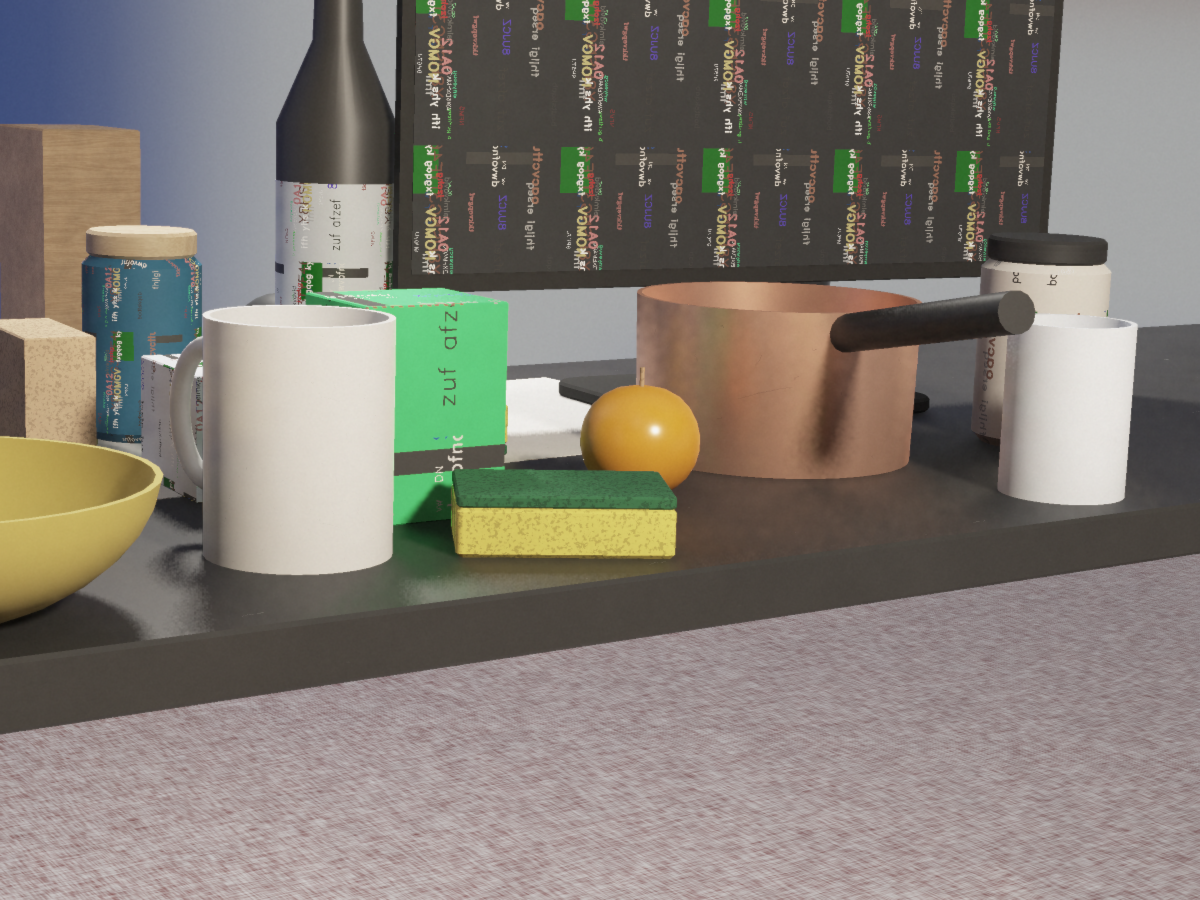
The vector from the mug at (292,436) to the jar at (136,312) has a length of 33 centimeters.
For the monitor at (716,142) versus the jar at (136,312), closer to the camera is the jar.
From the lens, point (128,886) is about 302 centimeters away.
